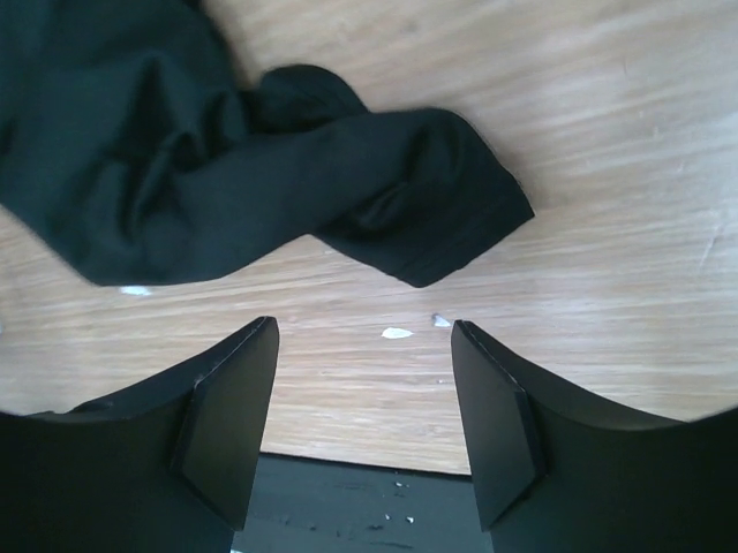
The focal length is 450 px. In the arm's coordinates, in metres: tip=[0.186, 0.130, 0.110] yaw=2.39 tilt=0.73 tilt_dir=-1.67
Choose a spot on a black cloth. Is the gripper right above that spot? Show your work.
Black cloth: at (157, 173)
Spot straight below the gripper: (445, 268)
Error right in the image ≈ -0.171 m
Error up in the image ≈ 0.038 m
Image right, in the arm's axes = (cos(yaw), sin(yaw)) = (cos(2.39), sin(2.39)) = (-0.731, 0.683)
Image up, in the arm's axes = (-sin(yaw), cos(yaw)) = (-0.683, -0.731)
Move = error right × image right + error up × image up = -0.171 × (-0.731, 0.683) + 0.038 × (-0.683, -0.731) = (0.099, -0.145) m
Target = tip + move = (0.186, 0.130) + (0.099, -0.145) = (0.285, -0.015) m
Length of the move = √(0.099² + (-0.145)²) = 0.176 m
Lined up (within 0.02 m)? 0.176 ≥ 0.02, so no
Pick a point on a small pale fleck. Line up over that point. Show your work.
Small pale fleck: at (390, 333)
Spot straight below the gripper: (445, 268)
Error right in the image ≈ -0.036 m
Error up in the image ≈ -0.049 m
Image right, in the arm's axes = (cos(yaw), sin(yaw)) = (cos(2.39), sin(2.39)) = (-0.731, 0.683)
Image up, in the arm's axes = (-sin(yaw), cos(yaw)) = (-0.683, -0.731)
Move = error right × image right + error up × image up = -0.036 × (-0.731, 0.683) + (-0.049) × (-0.683, -0.731) = (0.060, 0.011) m
Target = tip + move = (0.186, 0.130) + (0.060, 0.011) = (0.246, 0.141) m
Length of the move = √(0.060² + 0.011²) = 0.061 m
Lined up before the move (within 0.02 m)? 0.061 ≥ 0.02, so no
